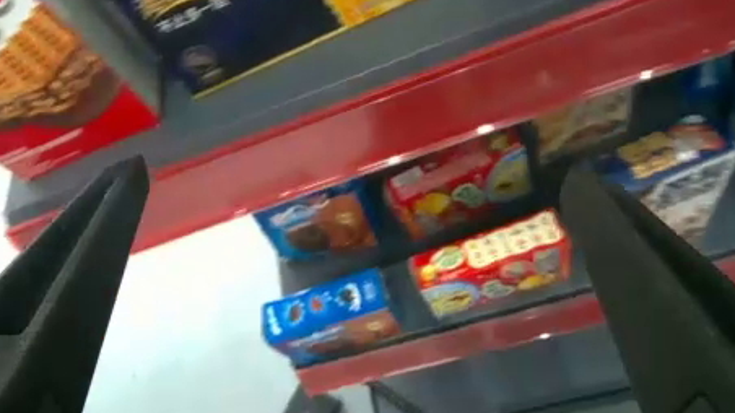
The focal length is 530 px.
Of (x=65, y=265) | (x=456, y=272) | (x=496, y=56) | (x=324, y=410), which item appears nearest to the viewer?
(x=65, y=265)

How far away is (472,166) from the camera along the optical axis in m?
0.55

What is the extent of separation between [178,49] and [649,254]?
0.709 ft

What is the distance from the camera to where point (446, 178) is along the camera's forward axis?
21.74 inches

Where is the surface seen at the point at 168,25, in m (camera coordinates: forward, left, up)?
(0.232, 0.089, 0.081)

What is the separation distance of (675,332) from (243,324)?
1117 millimetres

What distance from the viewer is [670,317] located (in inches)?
3.57

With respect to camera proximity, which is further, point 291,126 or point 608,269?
point 291,126

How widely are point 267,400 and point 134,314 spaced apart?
412 mm

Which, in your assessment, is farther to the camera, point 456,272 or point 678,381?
point 456,272

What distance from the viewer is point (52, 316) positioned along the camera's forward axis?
78mm

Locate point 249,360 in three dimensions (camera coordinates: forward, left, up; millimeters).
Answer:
(1094, 244, -318)

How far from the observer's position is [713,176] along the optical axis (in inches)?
19.07

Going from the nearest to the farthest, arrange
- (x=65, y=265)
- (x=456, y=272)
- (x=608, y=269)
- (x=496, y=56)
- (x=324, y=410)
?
(x=65, y=265) < (x=608, y=269) < (x=496, y=56) < (x=456, y=272) < (x=324, y=410)

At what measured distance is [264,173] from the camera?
0.857 feet

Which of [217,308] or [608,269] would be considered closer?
[608,269]

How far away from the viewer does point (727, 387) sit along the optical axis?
7.8cm

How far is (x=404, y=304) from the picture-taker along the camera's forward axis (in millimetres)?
600

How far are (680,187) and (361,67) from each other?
1.173ft

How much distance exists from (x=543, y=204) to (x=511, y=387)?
45.9 cm

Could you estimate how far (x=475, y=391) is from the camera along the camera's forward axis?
0.95 m

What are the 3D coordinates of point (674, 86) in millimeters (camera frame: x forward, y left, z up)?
(605, -323, 127)

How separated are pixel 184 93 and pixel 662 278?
0.797 ft
